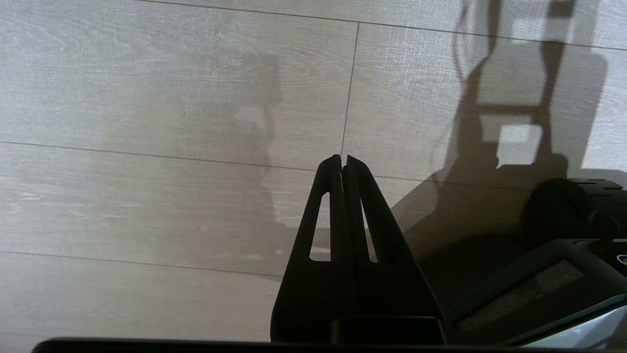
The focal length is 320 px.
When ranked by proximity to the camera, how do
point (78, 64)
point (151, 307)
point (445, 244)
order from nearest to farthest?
point (78, 64)
point (445, 244)
point (151, 307)

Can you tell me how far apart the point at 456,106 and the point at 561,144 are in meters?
0.162

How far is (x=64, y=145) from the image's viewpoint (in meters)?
0.457

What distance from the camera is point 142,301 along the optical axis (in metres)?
0.577

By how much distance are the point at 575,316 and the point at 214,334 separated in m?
0.557

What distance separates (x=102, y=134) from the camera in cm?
44.8

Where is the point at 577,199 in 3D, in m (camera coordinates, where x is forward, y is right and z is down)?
(0.379, 0.317, 0.024)

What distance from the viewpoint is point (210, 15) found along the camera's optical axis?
0.383m

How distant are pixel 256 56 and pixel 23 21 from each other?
0.943 feet

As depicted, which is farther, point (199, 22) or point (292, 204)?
point (292, 204)

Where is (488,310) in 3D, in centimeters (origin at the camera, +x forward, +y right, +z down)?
(30.1, 16.6, 12.5)

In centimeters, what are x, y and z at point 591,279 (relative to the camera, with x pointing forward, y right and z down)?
(25.3, 22.3, 8.0)

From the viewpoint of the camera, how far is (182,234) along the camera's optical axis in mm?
513

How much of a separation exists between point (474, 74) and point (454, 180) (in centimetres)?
14.8

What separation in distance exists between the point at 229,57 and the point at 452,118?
30.3cm

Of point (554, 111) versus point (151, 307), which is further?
point (151, 307)

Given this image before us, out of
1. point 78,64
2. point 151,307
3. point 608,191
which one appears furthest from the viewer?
point 151,307

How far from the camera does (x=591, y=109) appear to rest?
0.414 metres

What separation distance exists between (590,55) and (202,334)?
29.02 inches

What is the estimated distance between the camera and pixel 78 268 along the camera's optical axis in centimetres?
55.1

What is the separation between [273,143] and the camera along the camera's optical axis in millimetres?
447

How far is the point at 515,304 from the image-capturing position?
285 millimetres

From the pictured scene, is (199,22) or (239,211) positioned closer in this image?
(199,22)
